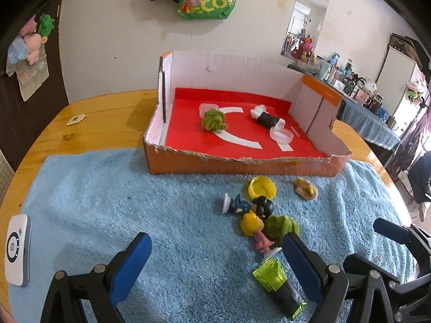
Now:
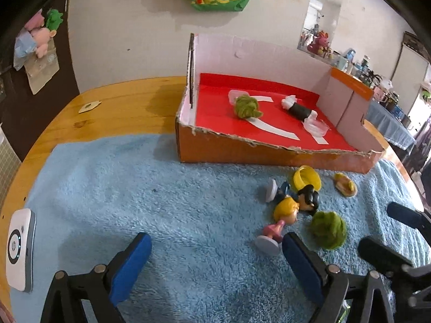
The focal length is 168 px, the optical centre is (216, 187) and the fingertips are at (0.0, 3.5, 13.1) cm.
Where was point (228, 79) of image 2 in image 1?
[201, 92]
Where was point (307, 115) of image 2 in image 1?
[274, 124]
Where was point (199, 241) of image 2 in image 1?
[162, 238]
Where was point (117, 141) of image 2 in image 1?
[100, 155]
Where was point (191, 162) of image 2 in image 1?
[159, 173]
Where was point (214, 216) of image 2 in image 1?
[175, 219]
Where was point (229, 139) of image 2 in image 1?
[185, 155]
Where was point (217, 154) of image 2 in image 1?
[179, 166]
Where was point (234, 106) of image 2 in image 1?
[203, 119]
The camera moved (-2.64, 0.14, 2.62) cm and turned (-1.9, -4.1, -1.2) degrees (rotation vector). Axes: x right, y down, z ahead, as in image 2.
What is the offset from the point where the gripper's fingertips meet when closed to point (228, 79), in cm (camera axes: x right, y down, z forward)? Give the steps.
Match in image 1: (201, 92)
Lens distortion: too large to triangulate
Depth by eye ≈ 26.1 cm
Right of the camera ≈ 2.2 cm
Down from the camera ≈ -19.8 cm
Offset = (right, down, depth) − fingertips = (2.2, -19.8, 26.1) − (0.0, 3.5, 13.1) = (2.2, -23.3, 13.0) cm
Between the fingers? no
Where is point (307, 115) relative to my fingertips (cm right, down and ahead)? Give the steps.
Match in image 1: (274, 124)
Lens distortion: too large to triangulate
Depth by eye ≈ 22.5 cm
Right of the camera ≈ 14.7 cm
Down from the camera ≈ -11.6 cm
Offset = (right, down, depth) − fingertips = (14.7, -11.6, 22.5) − (0.0, 3.5, 13.1) = (14.7, -15.1, 9.4) cm
Between the fingers? no
